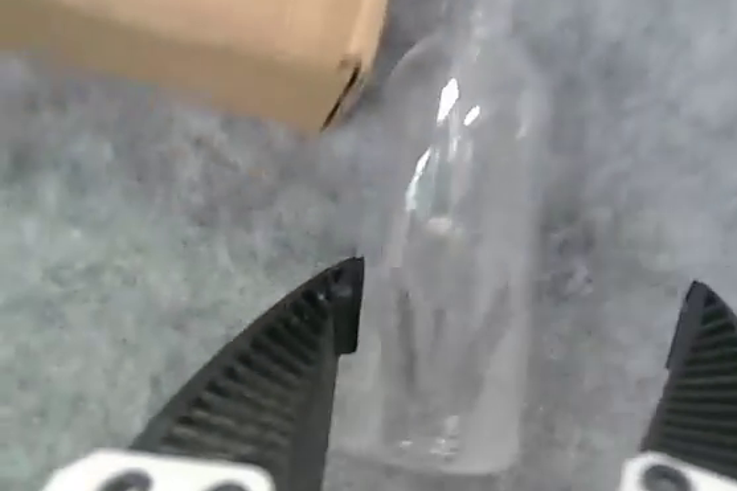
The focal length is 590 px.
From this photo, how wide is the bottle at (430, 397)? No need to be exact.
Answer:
2 inches
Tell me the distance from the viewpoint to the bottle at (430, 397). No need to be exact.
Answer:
6 inches
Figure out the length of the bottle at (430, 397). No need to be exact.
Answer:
5 inches
